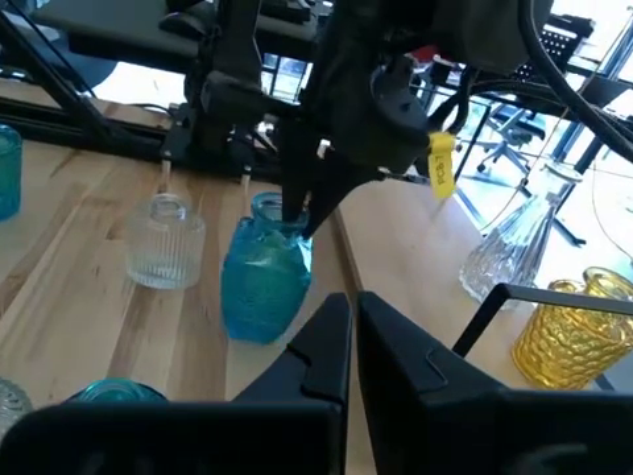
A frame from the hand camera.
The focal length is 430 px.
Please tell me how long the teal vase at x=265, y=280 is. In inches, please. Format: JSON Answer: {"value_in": 5.0}
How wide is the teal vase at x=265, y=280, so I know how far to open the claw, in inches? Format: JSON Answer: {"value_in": 2.7}
